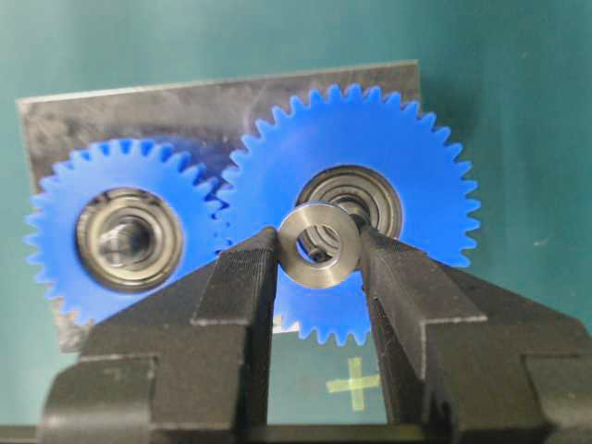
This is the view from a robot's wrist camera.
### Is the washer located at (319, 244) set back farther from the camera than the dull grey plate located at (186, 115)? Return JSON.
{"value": false}

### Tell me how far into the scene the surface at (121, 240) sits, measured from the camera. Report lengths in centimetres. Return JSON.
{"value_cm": 17.7}

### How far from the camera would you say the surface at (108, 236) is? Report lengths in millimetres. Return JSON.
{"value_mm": 179}

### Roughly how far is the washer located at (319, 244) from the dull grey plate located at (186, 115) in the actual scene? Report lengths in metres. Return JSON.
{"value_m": 0.074}

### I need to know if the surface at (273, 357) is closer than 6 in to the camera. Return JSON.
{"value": false}

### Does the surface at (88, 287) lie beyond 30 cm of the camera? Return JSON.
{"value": false}

